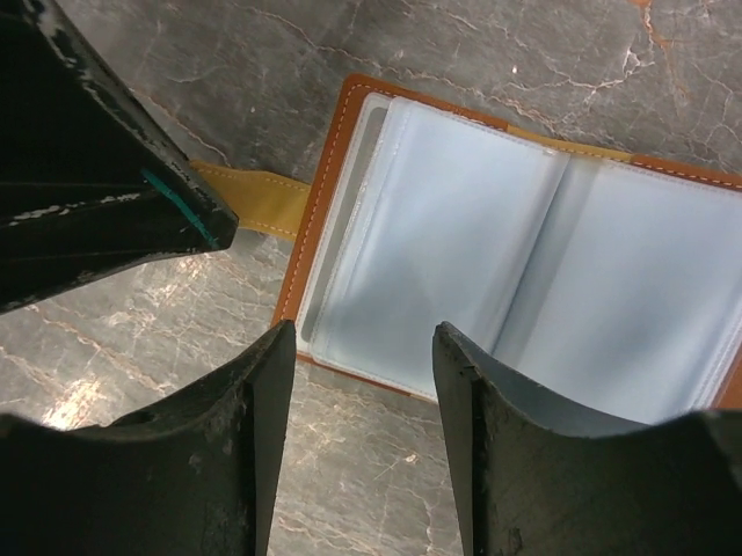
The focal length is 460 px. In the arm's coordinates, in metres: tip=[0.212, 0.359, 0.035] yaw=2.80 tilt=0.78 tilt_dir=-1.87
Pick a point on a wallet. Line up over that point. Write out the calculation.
Wallet: at (586, 261)
Spot straight below the gripper: (364, 326)
Gap right in the picture ≈ 0.072 m
Gap up in the picture ≈ 0.022 m
Picture right, in the arm's axes = (cos(yaw), sin(yaw)) = (cos(2.80), sin(2.80)) = (-0.942, 0.335)
Picture up, in the arm's axes = (-sin(yaw), cos(yaw)) = (-0.335, -0.942)
Move = gap right × picture right + gap up × picture up = 0.072 × (-0.942, 0.335) + 0.022 × (-0.335, -0.942) = (-0.075, 0.003) m
Goal = tip + move = (0.212, 0.359) + (-0.075, 0.003) = (0.137, 0.362) m
Distance to move = √((-0.075)² + 0.003²) = 0.075 m
Lined up before the move (within 0.02 m)? 0.075 ≥ 0.02, so no
